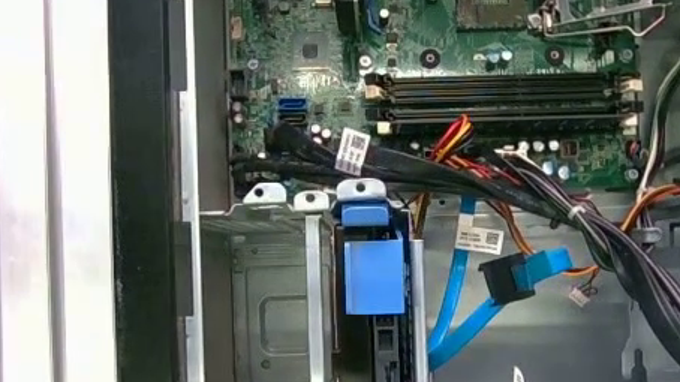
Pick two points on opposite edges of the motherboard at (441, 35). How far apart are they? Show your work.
Actual span ≈ 24.1 cm
Edge pixels: (229, 35), (635, 35)
Apparent span = 635 - 229 = 406 px
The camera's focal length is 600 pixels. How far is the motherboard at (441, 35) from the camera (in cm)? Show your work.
Distance = focal length * actual span / apparent span = 600 * 24.1 / 406 = 35.6 cm
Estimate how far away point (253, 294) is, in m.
0.363
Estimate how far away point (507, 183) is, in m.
0.301
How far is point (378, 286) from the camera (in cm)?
21.2
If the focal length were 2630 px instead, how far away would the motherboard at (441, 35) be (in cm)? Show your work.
Distance = focal length * actual span / apparent span = 2630 * 24.1 / 406 = 156.1 cm
